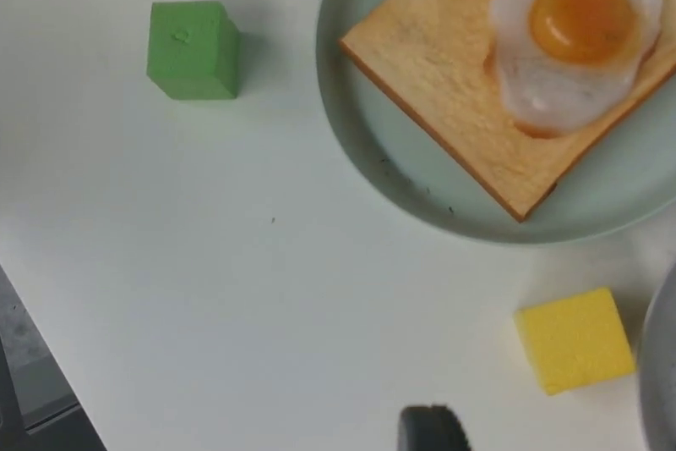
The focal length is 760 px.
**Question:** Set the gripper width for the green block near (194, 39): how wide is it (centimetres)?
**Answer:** Approximately 4.4 cm.

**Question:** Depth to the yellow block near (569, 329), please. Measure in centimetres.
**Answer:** 30.3 cm from the camera.

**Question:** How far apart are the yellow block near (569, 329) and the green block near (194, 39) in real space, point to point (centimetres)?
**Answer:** Estimated: 20.7 cm.

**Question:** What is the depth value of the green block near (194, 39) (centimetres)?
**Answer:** It's about 35.4 cm away.

